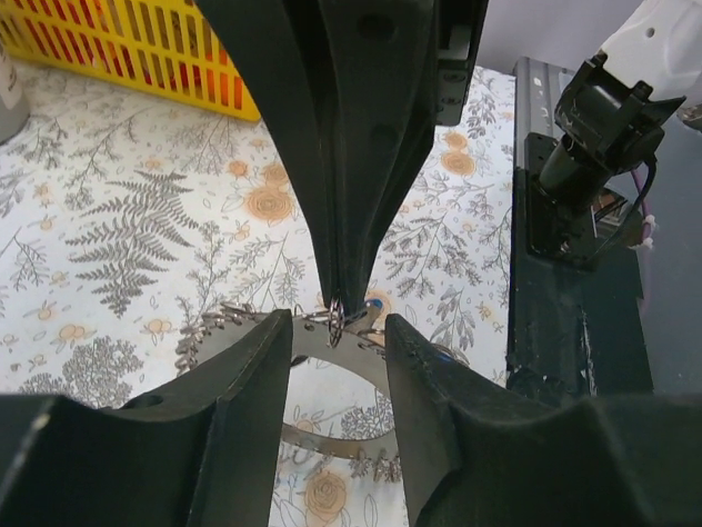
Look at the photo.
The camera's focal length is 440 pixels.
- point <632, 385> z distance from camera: 358 mm
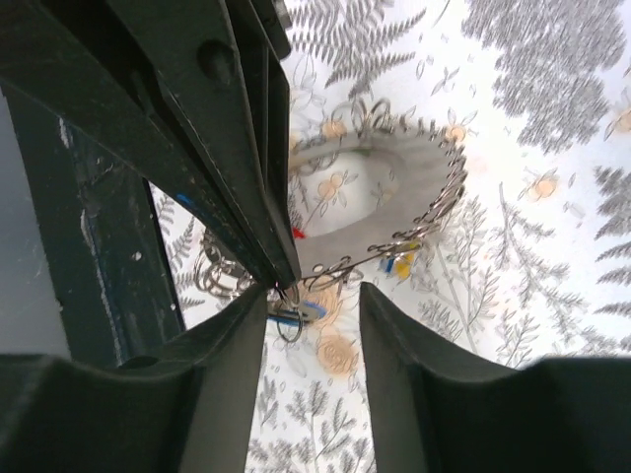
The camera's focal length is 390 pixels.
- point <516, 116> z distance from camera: 232 mm
